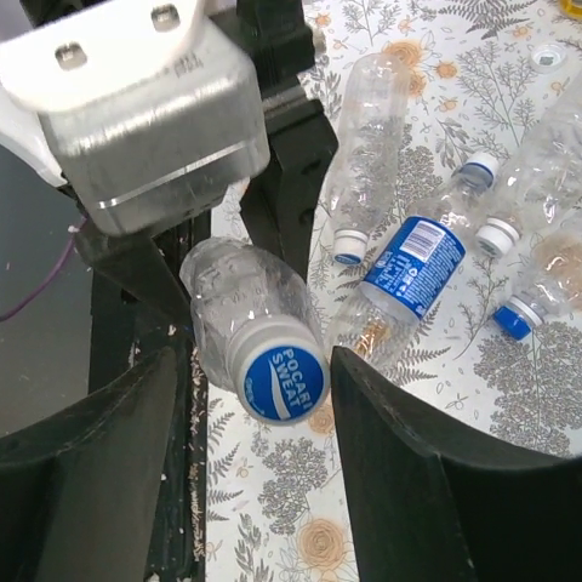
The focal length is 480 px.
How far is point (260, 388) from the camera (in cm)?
14.3
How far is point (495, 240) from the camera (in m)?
0.396
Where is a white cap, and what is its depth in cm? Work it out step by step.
Position in the image: (349, 243)
Endpoints: (348, 264), (352, 229)
Apparent span = √((352 - 348)² + (264 - 229)²) = 35 px
True span ≈ 3.2 cm
Distance = focal length · true span / apparent span = 480 · 3.2 / 35 = 43.9 cm
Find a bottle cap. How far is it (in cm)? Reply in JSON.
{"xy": [549, 55], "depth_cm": 47.5}
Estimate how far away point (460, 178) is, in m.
0.442
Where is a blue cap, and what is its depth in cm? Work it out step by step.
Position in the image: (508, 320)
Endpoints: (498, 309), (525, 336)
Apparent span = √((525 - 498)² + (336 - 309)²) = 38 px
True span ≈ 3.0 cm
Distance = focal length · true span / apparent span = 480 · 3.0 / 38 = 37.9 cm
